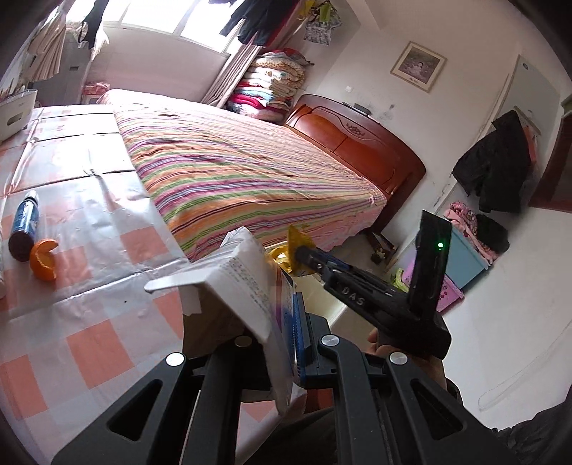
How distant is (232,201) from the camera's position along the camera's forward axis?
43.9 centimetres

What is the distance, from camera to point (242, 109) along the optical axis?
2291 millimetres

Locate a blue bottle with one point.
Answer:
[25, 225]

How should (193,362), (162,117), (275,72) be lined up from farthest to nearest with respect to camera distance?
(275,72) → (162,117) → (193,362)

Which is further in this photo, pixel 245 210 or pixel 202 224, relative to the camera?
pixel 245 210

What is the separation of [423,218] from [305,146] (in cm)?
187.3

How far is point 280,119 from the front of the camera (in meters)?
2.485

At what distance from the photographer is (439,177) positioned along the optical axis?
5.527 ft

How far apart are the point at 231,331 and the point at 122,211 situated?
304mm

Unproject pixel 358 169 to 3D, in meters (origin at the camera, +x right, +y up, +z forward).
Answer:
(0.715, 0.732, 2.008)

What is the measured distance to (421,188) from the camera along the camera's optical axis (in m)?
1.809

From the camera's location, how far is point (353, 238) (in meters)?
1.917

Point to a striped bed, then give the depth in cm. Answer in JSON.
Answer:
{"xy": [243, 172], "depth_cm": 56.7}

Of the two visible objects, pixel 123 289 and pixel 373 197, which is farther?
pixel 373 197

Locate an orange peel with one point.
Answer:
(45, 259)

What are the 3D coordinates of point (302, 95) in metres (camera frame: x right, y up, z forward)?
(0.215, 1.846, 2.297)

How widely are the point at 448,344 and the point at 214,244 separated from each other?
1.353 ft

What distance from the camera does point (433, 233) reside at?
0.143 m

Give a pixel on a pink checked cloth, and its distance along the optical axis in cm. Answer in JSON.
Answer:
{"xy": [100, 200], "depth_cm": 25.0}

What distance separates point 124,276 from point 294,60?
2937 millimetres

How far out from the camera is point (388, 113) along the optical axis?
1.825m
